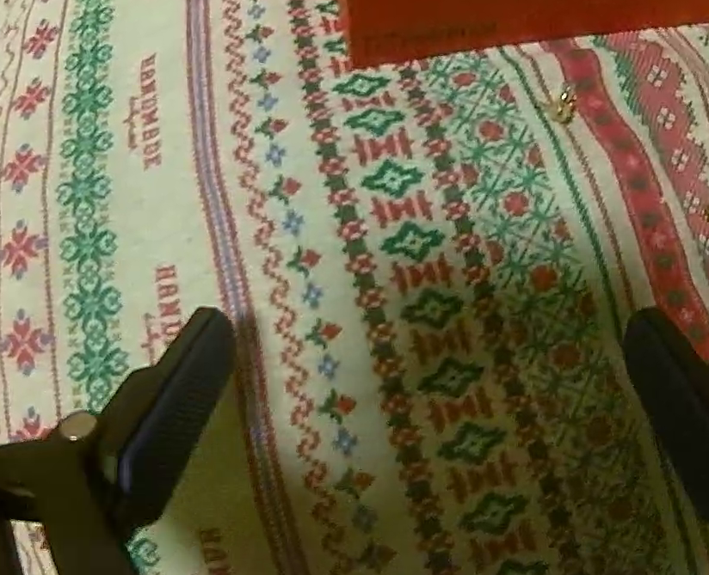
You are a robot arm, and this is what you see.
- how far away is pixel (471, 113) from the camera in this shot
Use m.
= 0.143
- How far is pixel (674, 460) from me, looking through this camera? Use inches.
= 3.3
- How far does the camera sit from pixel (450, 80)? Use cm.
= 14.7
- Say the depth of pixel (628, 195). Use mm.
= 135
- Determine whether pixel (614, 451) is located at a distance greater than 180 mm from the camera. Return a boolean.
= False
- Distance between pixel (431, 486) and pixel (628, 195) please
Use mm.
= 96
